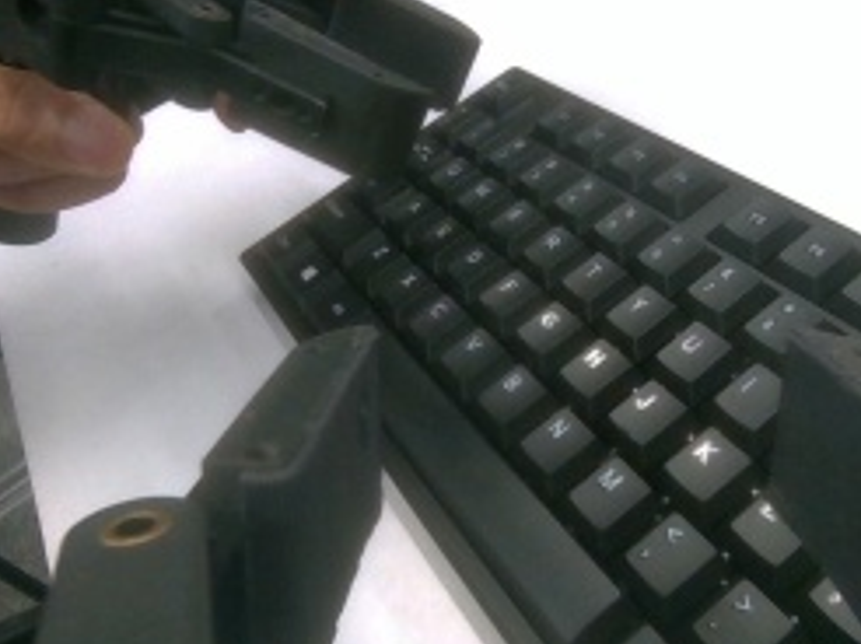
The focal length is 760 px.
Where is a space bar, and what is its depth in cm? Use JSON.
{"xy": [558, 586], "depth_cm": 15.3}
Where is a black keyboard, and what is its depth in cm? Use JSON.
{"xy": [586, 274], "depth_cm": 20.5}
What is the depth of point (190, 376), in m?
0.26
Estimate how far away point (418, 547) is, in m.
0.19
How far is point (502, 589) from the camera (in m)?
0.16
